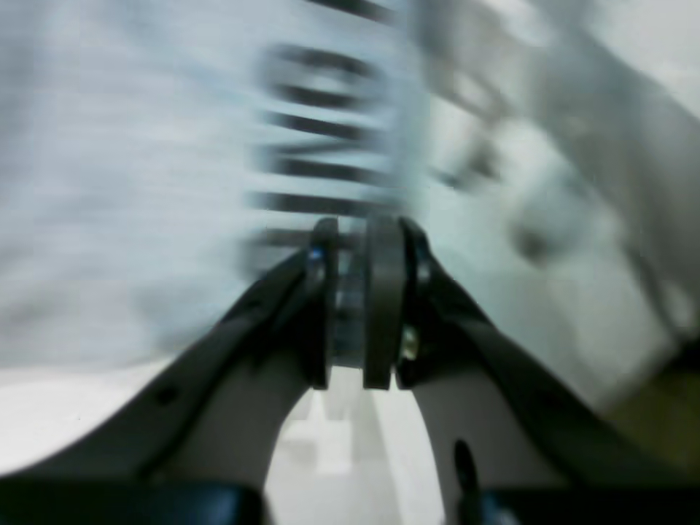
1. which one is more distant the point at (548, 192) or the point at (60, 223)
the point at (548, 192)
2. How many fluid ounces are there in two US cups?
There are 16 US fluid ounces in two US cups.
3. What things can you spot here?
Black gripper fingers, a pale item with dark markings, a light surface, blurry grey shapes
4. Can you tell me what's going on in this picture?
A blurry close-up shows black gripper fingers in front of a pale grey, fabric-like item with dark lettering or markings, on a light surface.
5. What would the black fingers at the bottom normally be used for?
Gripping and picking things up
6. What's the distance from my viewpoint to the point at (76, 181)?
15.6 centimetres
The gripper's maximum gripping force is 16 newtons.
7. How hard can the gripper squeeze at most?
The gripper can squeeze with a force of up to 16 newtons.
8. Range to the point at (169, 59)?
17.1 centimetres
